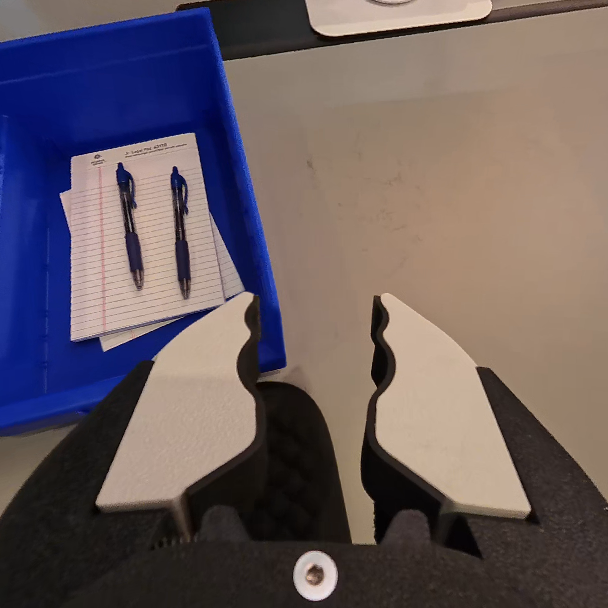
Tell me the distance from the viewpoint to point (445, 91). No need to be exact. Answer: ~41cm
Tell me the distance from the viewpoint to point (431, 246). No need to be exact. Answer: ~33cm
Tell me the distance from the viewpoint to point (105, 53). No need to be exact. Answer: ~33cm
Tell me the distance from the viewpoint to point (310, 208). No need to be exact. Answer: ~36cm
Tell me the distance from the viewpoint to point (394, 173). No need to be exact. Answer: ~37cm
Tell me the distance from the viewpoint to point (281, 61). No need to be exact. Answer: ~44cm
